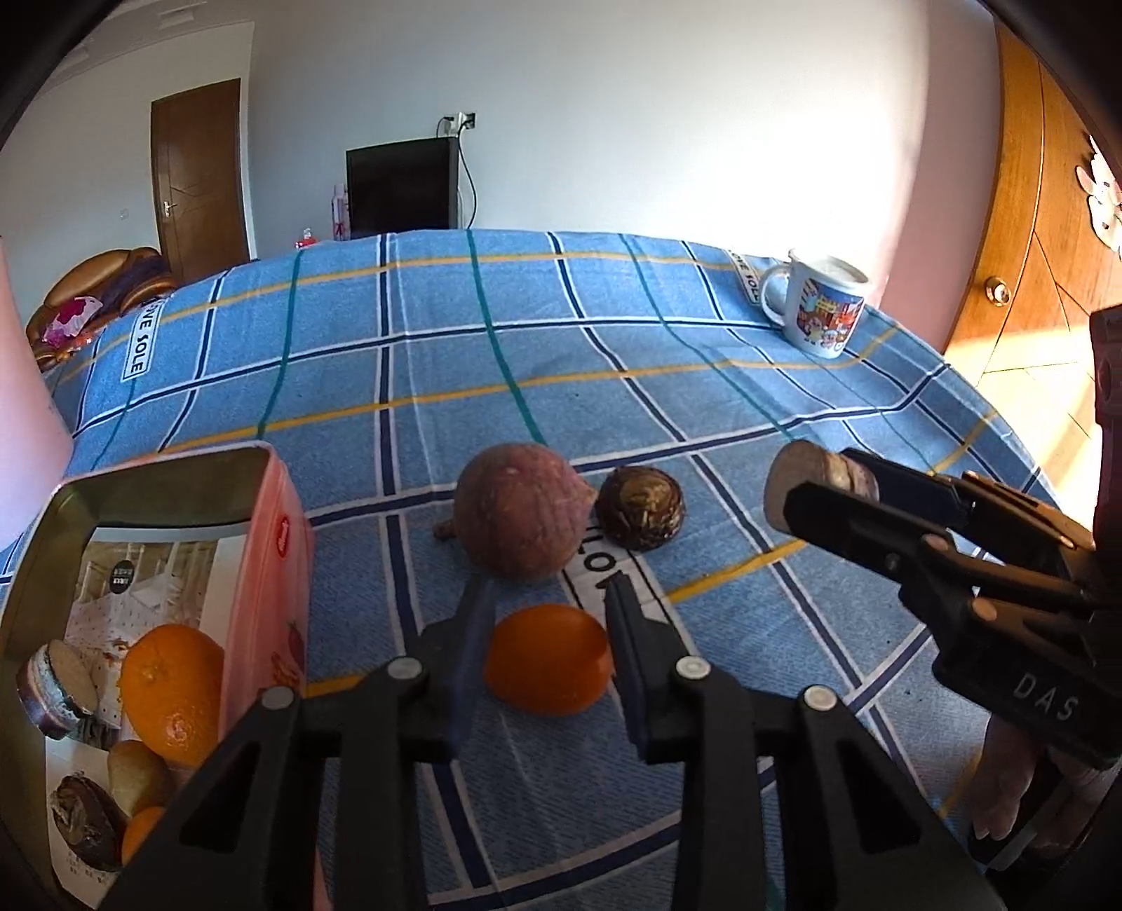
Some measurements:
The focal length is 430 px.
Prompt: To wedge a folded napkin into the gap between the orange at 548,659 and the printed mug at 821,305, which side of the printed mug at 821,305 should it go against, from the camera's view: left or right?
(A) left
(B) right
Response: (A) left

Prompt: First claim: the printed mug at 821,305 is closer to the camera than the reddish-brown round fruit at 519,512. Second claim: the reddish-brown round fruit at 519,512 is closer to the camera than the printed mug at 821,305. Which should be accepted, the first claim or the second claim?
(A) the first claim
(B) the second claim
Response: (B) the second claim

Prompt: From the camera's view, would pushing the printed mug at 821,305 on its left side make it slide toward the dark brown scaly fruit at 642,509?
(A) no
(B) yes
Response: (A) no

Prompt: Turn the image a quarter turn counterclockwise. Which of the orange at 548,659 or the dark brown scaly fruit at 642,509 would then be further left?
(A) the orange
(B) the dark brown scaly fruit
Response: (B) the dark brown scaly fruit

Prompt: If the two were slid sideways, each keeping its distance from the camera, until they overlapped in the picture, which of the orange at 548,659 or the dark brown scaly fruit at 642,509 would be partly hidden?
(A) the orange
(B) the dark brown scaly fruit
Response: (B) the dark brown scaly fruit

